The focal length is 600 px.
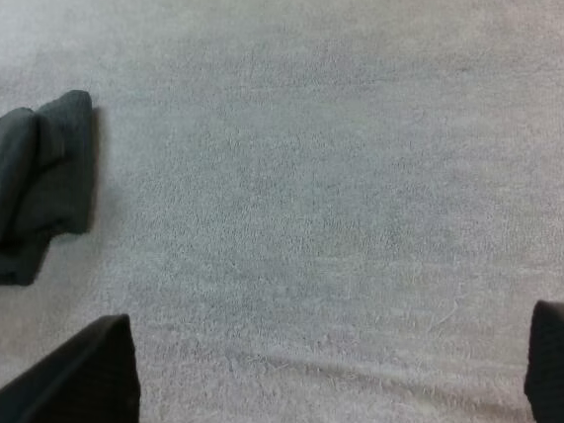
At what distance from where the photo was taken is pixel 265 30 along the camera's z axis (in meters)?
0.588

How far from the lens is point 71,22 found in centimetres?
69.0

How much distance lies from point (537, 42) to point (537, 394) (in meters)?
0.442

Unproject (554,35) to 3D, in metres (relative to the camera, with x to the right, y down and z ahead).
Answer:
(0.217, -0.140, 0.480)

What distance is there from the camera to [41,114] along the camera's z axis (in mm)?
576

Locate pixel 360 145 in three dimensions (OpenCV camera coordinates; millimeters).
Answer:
(64, -54, 497)

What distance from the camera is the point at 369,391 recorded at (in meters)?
0.410

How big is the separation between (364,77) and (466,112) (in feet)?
0.314

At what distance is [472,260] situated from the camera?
42.4 centimetres

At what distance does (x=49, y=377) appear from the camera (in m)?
0.085

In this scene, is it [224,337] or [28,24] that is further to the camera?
[28,24]

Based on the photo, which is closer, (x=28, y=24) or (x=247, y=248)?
(x=247, y=248)

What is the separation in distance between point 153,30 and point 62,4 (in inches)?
5.72

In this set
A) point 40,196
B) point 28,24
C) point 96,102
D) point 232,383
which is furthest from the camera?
point 28,24

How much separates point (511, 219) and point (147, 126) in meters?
0.343

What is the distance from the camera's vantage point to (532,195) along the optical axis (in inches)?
16.94

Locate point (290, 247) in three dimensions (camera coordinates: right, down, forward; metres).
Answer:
(0.007, 0.029, 0.477)

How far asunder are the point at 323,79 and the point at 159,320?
25.2 centimetres

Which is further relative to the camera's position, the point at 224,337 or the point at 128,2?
the point at 128,2

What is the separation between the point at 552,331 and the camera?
10.0 cm

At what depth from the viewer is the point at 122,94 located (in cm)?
61.4

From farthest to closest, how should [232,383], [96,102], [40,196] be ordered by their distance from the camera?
[96,102]
[40,196]
[232,383]

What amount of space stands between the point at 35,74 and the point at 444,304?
19.95 inches
